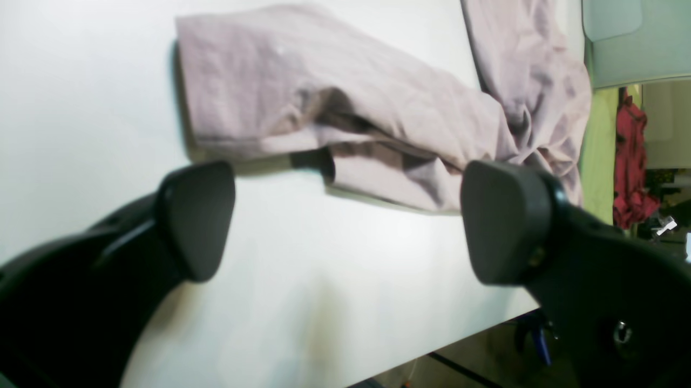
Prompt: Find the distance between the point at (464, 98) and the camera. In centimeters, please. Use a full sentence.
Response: The point at (464, 98) sits 26.6 centimeters from the camera.

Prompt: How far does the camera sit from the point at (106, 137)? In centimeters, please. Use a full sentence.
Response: The point at (106, 137) appears at a camera distance of 13.7 centimeters.

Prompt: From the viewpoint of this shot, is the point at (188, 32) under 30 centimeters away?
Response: yes

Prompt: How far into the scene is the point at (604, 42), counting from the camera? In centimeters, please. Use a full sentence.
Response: The camera is separated from the point at (604, 42) by 59.5 centimeters.

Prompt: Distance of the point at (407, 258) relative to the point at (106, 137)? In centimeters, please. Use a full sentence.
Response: The distance from the point at (106, 137) to the point at (407, 258) is 22.8 centimeters.

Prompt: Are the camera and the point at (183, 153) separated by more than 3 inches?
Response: yes

